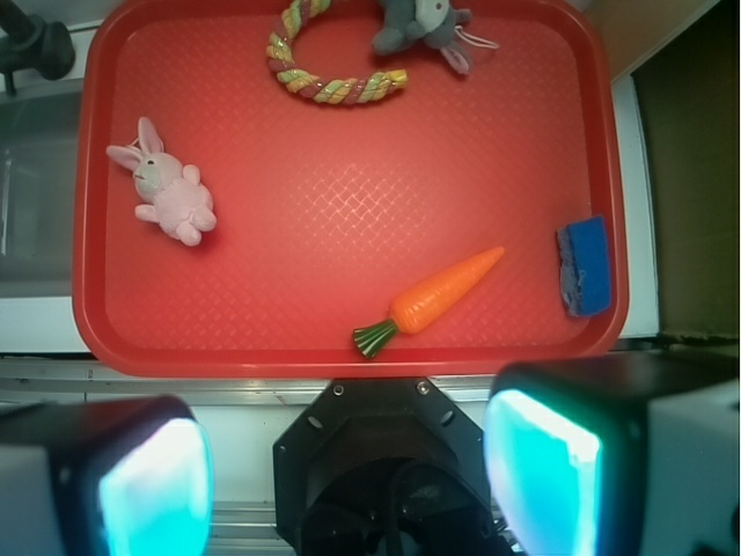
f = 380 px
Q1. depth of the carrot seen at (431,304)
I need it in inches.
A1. 10.3 inches

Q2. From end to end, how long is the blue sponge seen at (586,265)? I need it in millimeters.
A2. 67 millimeters

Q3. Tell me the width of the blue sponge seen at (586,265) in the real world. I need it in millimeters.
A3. 33 millimeters

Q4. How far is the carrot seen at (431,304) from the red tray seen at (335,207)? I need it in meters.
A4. 0.098 meters

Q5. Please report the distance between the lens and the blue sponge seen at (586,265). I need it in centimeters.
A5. 26.2 centimeters

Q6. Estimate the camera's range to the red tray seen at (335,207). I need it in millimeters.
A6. 280 millimeters

